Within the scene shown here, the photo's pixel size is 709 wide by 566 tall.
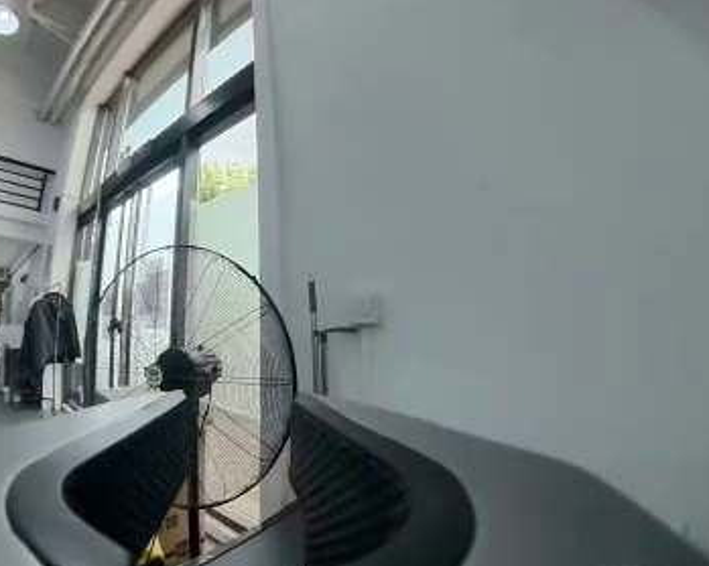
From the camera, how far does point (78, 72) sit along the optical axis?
215.6 cm

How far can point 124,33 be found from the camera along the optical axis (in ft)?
6.471

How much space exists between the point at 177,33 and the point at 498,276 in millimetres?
3436

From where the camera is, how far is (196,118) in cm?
162.3

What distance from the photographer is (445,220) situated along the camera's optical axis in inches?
31.10

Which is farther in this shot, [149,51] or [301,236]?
[149,51]

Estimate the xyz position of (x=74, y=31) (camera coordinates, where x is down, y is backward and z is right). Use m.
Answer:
(-3.062, -1.890, -3.086)

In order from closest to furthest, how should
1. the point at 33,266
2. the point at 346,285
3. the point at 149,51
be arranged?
the point at 346,285 < the point at 149,51 < the point at 33,266

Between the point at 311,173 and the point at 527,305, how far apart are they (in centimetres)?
70.5

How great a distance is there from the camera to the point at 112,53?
2095mm

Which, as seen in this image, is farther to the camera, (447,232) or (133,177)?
(133,177)

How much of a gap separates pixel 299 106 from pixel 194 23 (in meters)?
2.293

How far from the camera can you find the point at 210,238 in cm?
158.0

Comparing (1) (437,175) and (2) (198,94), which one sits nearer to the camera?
(1) (437,175)

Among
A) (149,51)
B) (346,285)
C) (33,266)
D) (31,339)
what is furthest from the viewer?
(33,266)

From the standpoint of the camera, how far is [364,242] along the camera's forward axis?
87.6 centimetres

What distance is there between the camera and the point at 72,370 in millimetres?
2290

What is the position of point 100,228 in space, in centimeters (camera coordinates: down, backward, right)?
(-48.1, -218.1, -233.3)

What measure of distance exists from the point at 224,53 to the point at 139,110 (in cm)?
133.0

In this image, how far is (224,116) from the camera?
159.6 cm

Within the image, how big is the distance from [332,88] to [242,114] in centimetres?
91.0

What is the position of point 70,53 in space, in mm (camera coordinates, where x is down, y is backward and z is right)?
(-2714, -1931, -3088)

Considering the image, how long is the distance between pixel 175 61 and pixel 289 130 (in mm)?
2209
